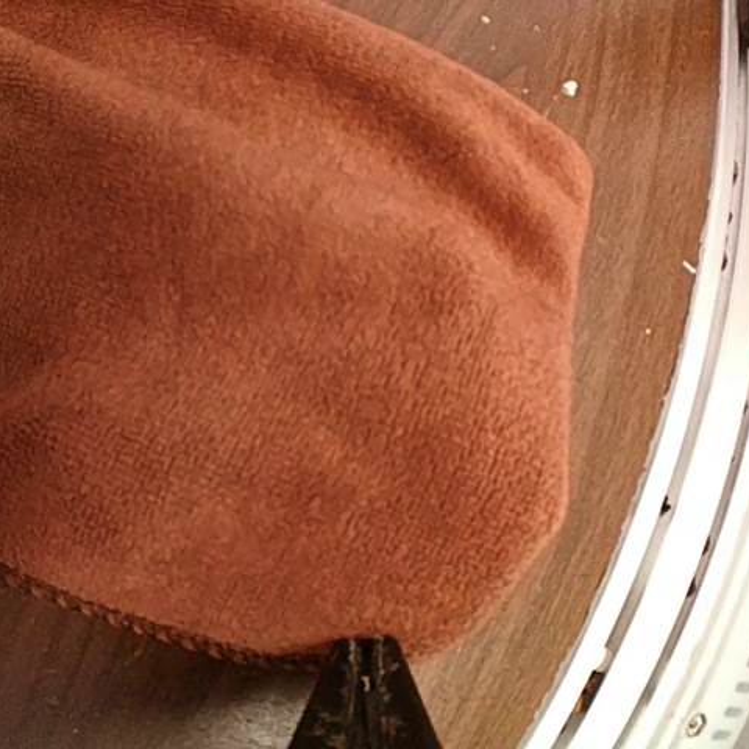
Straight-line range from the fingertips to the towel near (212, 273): 0.08 meters.
